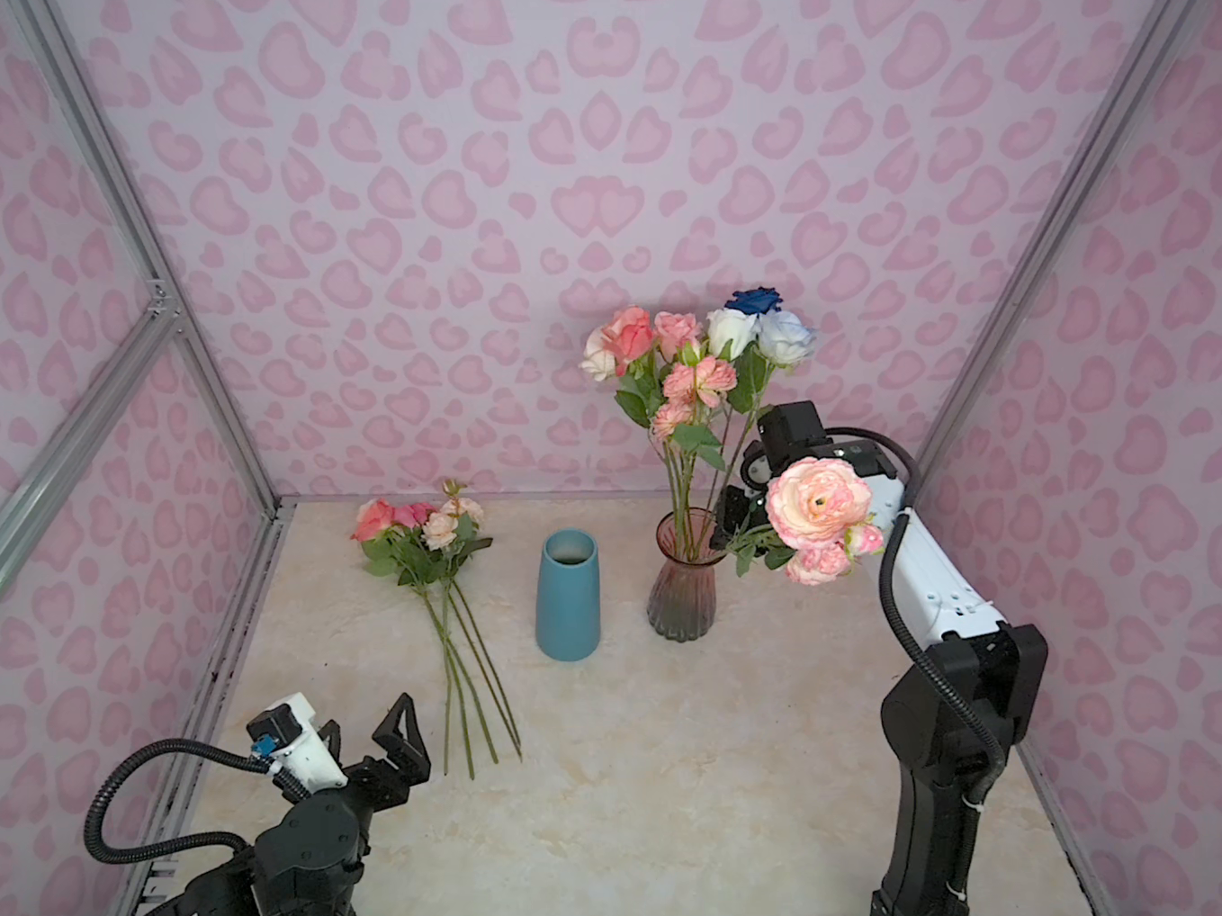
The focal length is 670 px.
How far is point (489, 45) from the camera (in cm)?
75.9
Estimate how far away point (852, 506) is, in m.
0.538
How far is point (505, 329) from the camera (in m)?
1.021
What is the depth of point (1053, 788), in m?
0.931
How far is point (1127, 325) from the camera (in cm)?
81.0
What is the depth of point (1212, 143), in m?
0.697
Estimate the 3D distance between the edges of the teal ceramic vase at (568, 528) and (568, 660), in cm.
23.1
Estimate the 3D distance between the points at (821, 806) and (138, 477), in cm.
101.1
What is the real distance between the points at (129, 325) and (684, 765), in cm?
94.4
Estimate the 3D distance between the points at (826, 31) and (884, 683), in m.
0.828
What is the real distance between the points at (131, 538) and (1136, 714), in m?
1.289
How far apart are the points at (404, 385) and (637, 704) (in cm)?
62.1
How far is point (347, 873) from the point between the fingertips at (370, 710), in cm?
20.7
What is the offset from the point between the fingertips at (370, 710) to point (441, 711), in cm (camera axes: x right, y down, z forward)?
3.2, 5.9, 24.8
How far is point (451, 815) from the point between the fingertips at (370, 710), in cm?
25.8
